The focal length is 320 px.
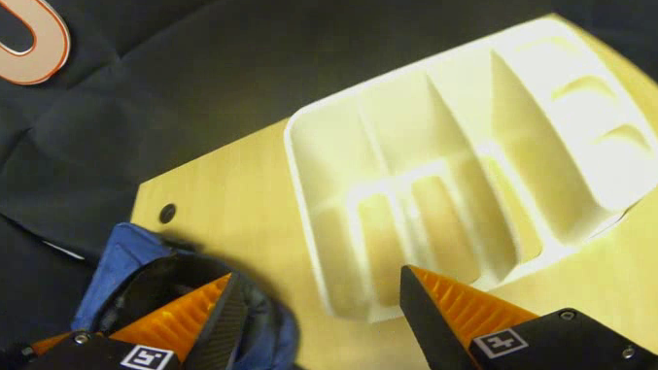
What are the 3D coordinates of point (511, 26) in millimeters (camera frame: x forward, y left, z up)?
(432, -353, 316)

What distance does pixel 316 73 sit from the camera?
1.603 ft

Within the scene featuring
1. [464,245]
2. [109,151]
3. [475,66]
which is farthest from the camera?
[109,151]

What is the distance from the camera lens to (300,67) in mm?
468

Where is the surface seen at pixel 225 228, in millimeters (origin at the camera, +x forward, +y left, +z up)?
(509, 177, -89)

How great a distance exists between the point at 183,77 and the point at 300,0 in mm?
237

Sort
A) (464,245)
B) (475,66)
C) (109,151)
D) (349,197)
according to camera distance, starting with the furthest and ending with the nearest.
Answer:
(109,151) → (349,197) → (464,245) → (475,66)

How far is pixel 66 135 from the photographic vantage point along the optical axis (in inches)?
18.64

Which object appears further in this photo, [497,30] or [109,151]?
[109,151]

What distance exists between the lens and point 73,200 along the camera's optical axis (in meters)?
0.586

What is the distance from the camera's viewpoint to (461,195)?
1.246ft

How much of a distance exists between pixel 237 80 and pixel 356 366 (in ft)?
1.676

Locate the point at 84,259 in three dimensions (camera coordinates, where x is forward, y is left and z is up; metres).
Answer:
(0.588, 0.610, -0.247)

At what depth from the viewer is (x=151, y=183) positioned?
67.2cm

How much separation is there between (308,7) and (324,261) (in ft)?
1.197

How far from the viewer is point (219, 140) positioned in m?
0.602

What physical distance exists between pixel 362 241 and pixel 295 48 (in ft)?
1.102

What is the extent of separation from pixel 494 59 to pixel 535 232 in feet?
0.757

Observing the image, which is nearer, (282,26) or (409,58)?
(282,26)

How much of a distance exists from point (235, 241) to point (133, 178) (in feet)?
1.293

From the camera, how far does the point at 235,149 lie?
60.9 centimetres

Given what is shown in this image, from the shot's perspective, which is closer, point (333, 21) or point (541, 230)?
point (541, 230)

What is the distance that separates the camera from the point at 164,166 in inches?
25.41
